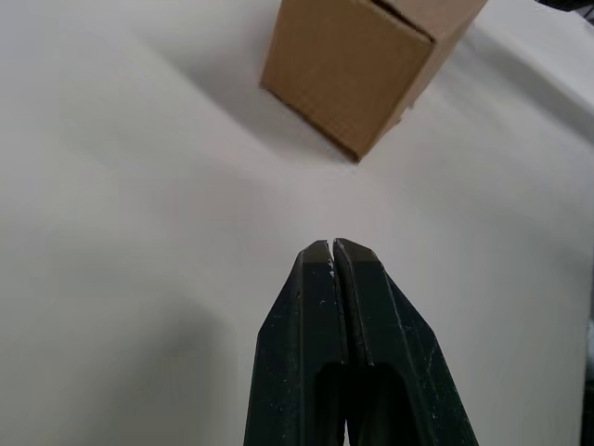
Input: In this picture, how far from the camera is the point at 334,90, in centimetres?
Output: 16.7 cm
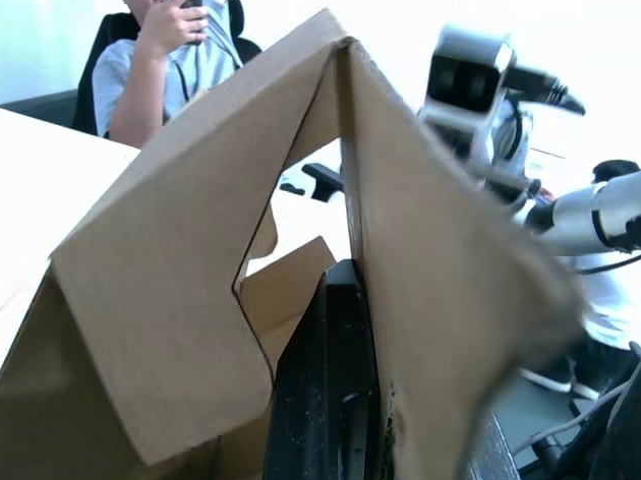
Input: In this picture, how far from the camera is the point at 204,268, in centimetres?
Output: 6.9 cm
